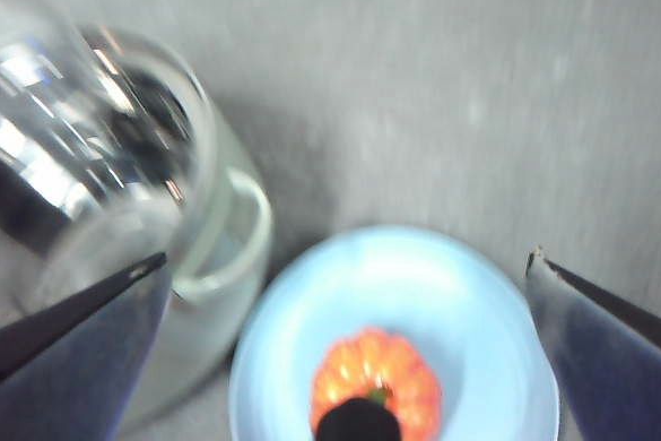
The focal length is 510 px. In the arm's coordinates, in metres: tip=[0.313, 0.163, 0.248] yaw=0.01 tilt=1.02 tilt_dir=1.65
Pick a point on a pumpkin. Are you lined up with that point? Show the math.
Pumpkin: at (375, 388)
Spot straight below the gripper: (387, 435)
Error right in the picture ~ -0.003 m
Error up in the picture ~ 0.013 m
Picture right, in the arm's axes = (cos(yaw), sin(yaw)) = (cos(0.01), sin(0.01)) = (1.000, 0.010)
Picture up, in the arm's axes = (-sin(yaw), cos(yaw)) = (-0.010, 1.000)
Move = error right * picture right + error up * picture up = -0.003 * (1.000, 0.010) + 0.013 * (-0.010, 1.000) = (-0.003, 0.013) m
New position = tip + move = (0.313, 0.163) + (-0.003, 0.013) = (0.310, 0.176) m
Length of the move = sqrt((-0.003)**2 + 0.013**2) = 0.013 m
Lined up (within 0.02 m)? 0.013 < 0.02, so yes
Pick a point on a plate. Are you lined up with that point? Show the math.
Plate: at (476, 294)
Spot straight below the gripper: (387, 435)
Error right in the picture ~ 0.065 m
Error up in the picture ~ 0.082 m
Picture right, in the arm's axes = (cos(yaw), sin(yaw)) = (cos(0.01), sin(0.01)) = (1.000, 0.010)
Picture up, in the arm's axes = (-sin(yaw), cos(yaw)) = (-0.010, 1.000)
Move = error right * picture right + error up * picture up = 0.065 * (1.000, 0.010) + 0.082 * (-0.010, 1.000) = (0.064, 0.083) m
New position = tip + move = (0.313, 0.163) + (0.064, 0.083) = (0.377, 0.246) m
Length of the move = sqrt(0.064**2 + 0.083**2) = 0.105 m
Lined up (within 0.02 m)? 0.105 >= 0.02, so no
